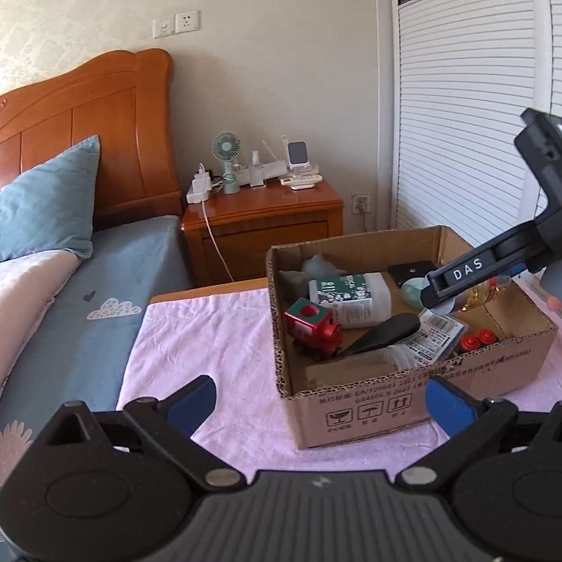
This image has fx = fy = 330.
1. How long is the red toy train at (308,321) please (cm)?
I'd put the red toy train at (308,321) at 6.0 centimeters.
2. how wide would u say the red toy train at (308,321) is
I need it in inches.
That'd be about 1.7 inches.
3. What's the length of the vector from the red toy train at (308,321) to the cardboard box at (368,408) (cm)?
The distance is about 9.8 centimeters.
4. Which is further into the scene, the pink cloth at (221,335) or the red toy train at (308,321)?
The pink cloth, I'd say.
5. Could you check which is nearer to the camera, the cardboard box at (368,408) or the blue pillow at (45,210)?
Looks like the cardboard box.
